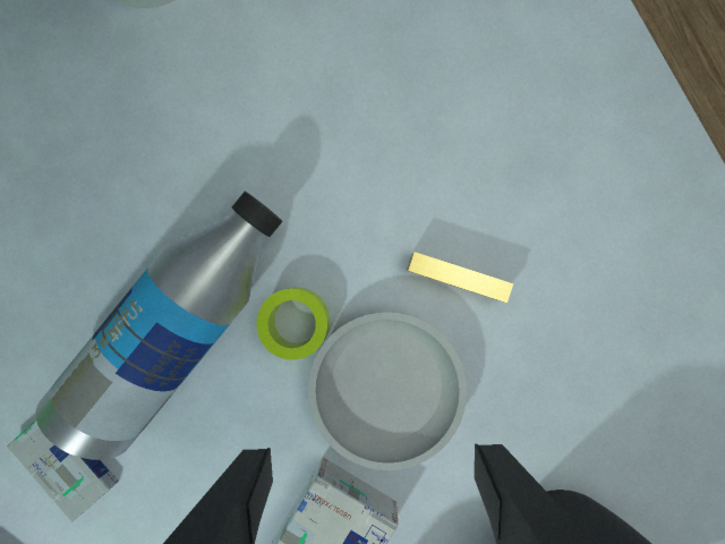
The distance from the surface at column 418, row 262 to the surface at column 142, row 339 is 6.8 in.
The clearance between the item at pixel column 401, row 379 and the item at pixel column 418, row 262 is 1.1 in.
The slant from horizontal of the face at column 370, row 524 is 0°.
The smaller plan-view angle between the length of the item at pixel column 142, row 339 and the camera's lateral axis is 50°.
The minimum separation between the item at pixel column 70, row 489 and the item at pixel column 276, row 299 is 5.9 in.
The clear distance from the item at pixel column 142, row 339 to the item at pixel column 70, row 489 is 1.2 in.
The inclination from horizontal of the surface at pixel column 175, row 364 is 53°.
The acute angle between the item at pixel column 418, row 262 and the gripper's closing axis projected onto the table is 20°.
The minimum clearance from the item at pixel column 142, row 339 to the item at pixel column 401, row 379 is 2.2 in.
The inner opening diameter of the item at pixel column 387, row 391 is 3.7 in.
